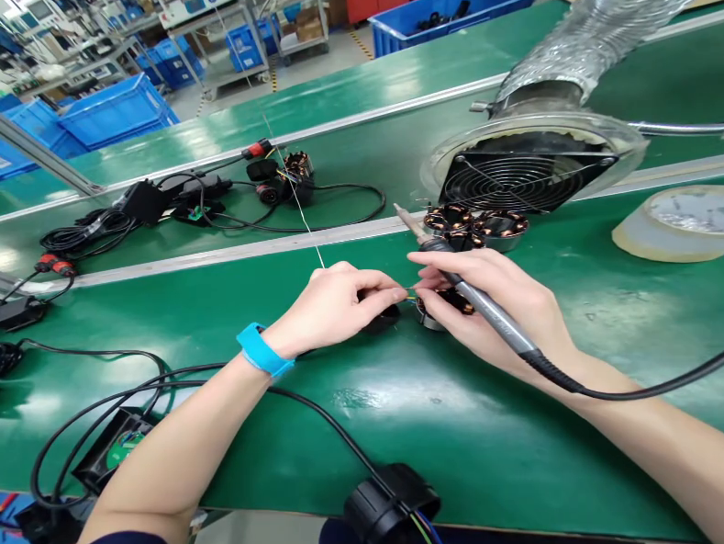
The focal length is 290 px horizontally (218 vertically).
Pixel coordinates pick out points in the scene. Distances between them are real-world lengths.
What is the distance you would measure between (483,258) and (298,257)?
0.271 m

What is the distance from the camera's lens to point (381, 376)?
31.3cm

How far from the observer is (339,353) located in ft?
1.096

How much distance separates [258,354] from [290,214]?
0.375 metres

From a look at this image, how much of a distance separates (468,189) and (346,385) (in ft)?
1.039

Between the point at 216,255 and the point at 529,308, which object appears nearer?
the point at 529,308

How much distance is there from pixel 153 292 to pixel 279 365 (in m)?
0.362

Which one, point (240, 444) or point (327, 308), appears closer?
point (327, 308)

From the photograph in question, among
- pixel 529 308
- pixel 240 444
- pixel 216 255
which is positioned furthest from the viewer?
pixel 216 255

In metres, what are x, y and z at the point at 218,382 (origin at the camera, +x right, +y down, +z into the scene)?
(-0.118, 0.124, 0.215)

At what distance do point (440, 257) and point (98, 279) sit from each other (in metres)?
0.619

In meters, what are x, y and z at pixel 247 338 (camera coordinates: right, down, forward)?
(-0.097, 0.075, 0.229)

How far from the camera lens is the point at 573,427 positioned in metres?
0.285

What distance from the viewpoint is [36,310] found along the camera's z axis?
0.396 meters

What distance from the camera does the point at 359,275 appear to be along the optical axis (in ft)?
0.857

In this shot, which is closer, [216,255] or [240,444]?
[240,444]

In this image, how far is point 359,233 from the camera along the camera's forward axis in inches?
17.73

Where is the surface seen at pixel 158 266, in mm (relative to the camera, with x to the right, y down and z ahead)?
(-375, -17, 463)

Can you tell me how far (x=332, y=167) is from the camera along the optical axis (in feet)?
1.971

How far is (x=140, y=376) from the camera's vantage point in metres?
0.376

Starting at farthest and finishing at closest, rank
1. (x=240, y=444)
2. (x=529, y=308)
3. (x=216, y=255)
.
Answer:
(x=216, y=255) > (x=240, y=444) > (x=529, y=308)

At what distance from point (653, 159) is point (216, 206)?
2.120ft

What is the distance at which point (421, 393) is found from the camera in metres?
0.300
